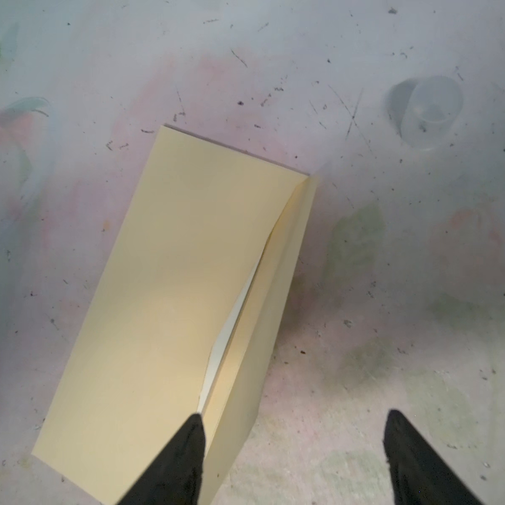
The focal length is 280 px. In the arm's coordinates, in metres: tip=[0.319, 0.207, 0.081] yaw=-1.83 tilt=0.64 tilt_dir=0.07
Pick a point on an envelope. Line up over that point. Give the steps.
Envelope: at (173, 346)
Spot straight below the gripper: (317, 377)
Error right in the image ~ -0.090 m
Error up in the image ~ 0.014 m
Image right, in the arm's axes = (cos(yaw), sin(yaw)) = (cos(-1.83), sin(-1.83)) = (-0.256, -0.967)
Image up, in the arm's axes = (-sin(yaw), cos(yaw)) = (0.967, -0.256)
Move = error right * image right + error up * image up = -0.090 * (-0.256, -0.967) + 0.014 * (0.967, -0.256) = (0.037, 0.083) m
Target = tip + move = (0.319, 0.207) + (0.037, 0.083) = (0.356, 0.290) m
Distance to move = sqrt(0.037**2 + 0.083**2) = 0.091 m
Already lined up (within 0.02 m)? 0.091 >= 0.02, so no
